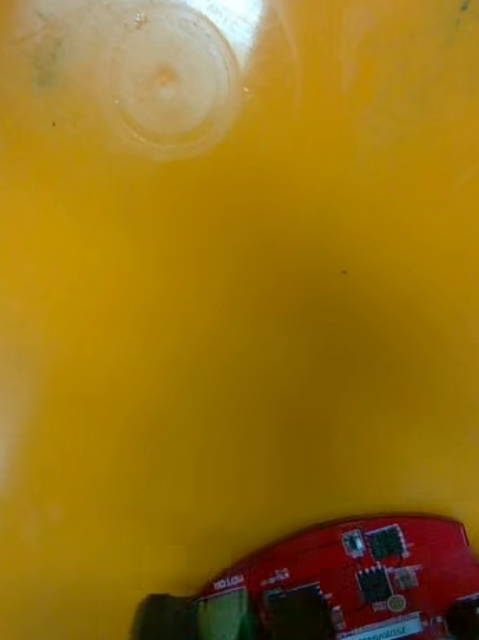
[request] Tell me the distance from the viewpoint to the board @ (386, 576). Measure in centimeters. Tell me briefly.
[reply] In camera coordinates, the board @ (386, 576) has a depth of 10 centimetres.
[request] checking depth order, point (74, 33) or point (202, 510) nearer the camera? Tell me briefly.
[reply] Of point (74, 33) and point (202, 510), the shallower in depth is point (74, 33).
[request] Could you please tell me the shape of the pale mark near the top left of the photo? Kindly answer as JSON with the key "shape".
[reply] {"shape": "circle"}
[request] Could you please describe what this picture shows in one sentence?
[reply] The picture shows a red circuit board with small electronic components, partly in view at the bottom right, on a mostly empty yellow-orange surface with a circular mark near the top left.
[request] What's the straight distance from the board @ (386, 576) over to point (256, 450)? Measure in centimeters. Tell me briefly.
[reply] A straight line from the board @ (386, 576) to point (256, 450) would be 4 centimetres long.
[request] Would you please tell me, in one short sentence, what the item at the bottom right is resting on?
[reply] The red circuit board is on a yellow-orange surface.
